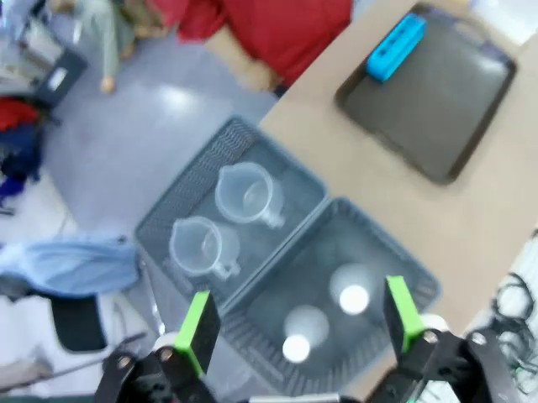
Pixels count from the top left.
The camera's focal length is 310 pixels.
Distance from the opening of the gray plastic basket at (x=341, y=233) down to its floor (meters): 0.115
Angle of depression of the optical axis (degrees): 73
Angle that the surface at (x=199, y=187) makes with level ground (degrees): 86
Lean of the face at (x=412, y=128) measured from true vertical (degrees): 90
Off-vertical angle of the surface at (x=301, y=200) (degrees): 89
